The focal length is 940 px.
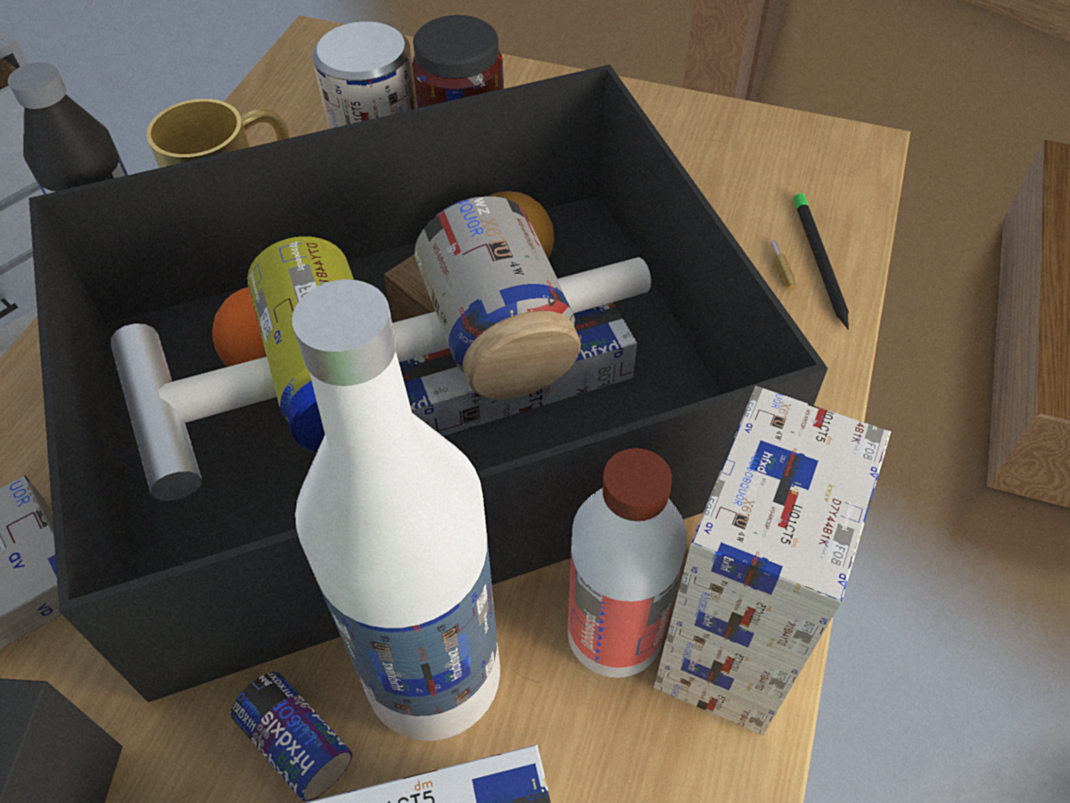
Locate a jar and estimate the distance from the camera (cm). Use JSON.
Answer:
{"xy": [497, 298], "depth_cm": 54.2}

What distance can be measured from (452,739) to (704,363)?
30.4 centimetres

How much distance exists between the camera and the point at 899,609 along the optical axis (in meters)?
1.55

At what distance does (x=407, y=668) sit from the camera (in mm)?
428

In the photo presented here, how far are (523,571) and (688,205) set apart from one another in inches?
10.06

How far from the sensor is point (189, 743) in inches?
20.16

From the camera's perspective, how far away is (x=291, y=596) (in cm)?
49.3

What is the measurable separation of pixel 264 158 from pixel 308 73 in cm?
28.6

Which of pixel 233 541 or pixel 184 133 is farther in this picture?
pixel 184 133

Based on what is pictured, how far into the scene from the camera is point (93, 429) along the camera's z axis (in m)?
0.57

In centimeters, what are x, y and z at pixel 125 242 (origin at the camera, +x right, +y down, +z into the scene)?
(-27.9, -10.8, 64.4)

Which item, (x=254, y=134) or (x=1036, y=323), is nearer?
(x=254, y=134)

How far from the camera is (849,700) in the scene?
57.35 inches

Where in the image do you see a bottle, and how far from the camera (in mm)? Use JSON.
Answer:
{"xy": [393, 526], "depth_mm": 349}

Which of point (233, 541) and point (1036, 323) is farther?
point (1036, 323)

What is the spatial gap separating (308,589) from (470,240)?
221mm

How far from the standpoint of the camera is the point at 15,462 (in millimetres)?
622

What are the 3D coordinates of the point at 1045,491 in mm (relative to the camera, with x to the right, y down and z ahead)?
(886, 155, 1640)

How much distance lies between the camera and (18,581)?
53.9cm
